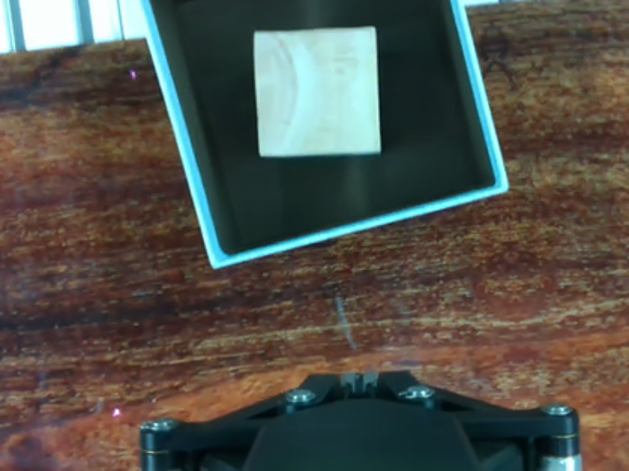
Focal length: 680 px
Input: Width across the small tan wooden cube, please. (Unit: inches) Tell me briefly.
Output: I'd say 2.3 inches.
